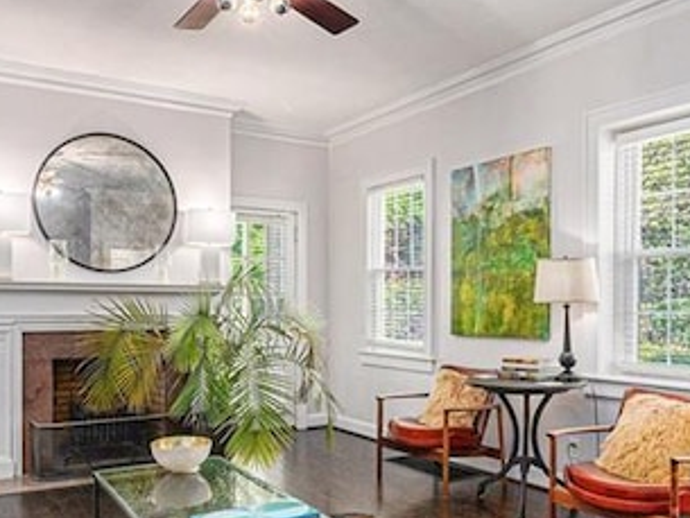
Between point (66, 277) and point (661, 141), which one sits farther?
point (66, 277)

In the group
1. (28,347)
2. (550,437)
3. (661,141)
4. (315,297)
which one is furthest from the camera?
(315,297)

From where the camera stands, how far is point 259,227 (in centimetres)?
682

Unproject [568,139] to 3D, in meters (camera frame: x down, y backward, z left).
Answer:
(-0.73, -4.54, -1.37)

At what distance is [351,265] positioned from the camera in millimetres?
6636

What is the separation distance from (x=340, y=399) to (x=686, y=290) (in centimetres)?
352

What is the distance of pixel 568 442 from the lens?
14.7 feet

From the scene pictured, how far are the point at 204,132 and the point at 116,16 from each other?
1.69 metres

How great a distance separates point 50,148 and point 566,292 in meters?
3.64

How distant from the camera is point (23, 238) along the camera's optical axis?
5184mm

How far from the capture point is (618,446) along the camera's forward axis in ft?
11.4

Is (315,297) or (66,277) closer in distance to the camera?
(66,277)

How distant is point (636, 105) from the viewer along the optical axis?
162 inches

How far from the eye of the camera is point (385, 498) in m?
4.36

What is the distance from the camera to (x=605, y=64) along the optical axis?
4.32 metres

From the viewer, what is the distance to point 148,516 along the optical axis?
2.61 metres

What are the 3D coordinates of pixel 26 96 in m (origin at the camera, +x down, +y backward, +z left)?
(-1.12, -5.22, 2.21)

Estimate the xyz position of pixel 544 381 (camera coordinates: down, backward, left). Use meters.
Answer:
(0.70, -4.18, -1.13)

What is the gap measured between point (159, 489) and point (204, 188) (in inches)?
130

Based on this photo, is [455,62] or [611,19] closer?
[611,19]

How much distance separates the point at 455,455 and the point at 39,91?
12.4ft

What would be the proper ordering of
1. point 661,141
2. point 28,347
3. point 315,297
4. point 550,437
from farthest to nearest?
point 315,297 > point 28,347 > point 661,141 > point 550,437

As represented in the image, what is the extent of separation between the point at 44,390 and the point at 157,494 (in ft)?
8.41
